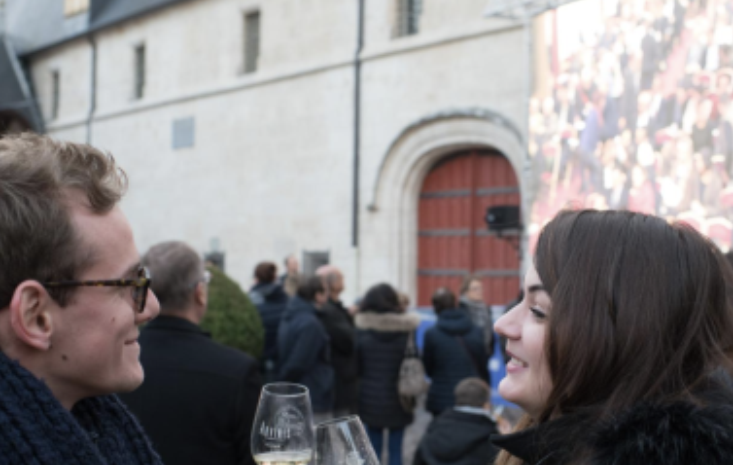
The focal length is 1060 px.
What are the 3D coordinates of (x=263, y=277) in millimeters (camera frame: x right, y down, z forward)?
(-883, 387, 9183)

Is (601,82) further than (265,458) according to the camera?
Yes

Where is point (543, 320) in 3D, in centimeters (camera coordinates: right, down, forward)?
(31, 15, 186)

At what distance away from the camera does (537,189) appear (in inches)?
565

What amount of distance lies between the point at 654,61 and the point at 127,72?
15780 mm

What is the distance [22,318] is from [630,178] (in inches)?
466

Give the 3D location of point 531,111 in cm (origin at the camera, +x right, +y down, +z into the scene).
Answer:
(229, -167, 1462)

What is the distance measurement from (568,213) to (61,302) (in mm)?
876

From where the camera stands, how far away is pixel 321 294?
8777mm

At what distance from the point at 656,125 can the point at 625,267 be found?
1125 cm

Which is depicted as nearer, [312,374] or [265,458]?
[265,458]

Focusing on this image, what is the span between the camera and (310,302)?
334 inches

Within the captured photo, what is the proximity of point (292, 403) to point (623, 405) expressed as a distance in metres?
0.90

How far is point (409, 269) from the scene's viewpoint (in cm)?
1815

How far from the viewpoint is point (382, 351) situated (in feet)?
28.4

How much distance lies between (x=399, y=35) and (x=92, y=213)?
17029mm

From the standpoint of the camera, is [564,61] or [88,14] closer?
[564,61]

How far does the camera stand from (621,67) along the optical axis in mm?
13119

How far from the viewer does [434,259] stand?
59.5ft

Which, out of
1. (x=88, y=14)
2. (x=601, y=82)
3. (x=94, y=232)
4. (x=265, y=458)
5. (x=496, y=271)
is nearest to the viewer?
(x=94, y=232)

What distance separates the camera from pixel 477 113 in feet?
53.1

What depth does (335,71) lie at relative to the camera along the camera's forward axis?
19.2 metres

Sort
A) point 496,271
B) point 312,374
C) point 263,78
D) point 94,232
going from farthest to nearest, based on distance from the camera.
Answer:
1. point 263,78
2. point 496,271
3. point 312,374
4. point 94,232
